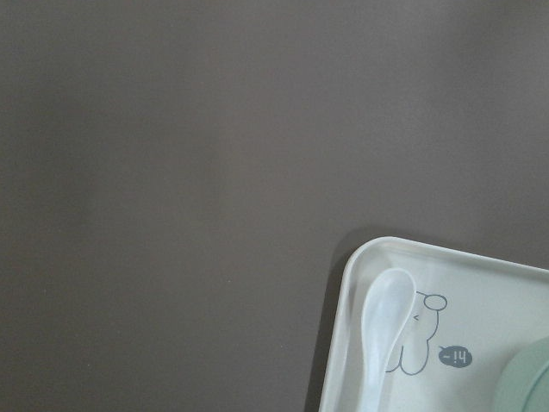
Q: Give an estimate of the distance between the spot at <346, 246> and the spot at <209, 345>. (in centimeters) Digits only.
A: 12.1
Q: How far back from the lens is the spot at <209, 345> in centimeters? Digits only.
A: 27.9
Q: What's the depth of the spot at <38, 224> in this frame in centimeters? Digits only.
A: 26.7
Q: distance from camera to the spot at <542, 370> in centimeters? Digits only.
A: 24.8
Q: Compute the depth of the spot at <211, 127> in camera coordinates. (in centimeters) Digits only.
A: 29.1
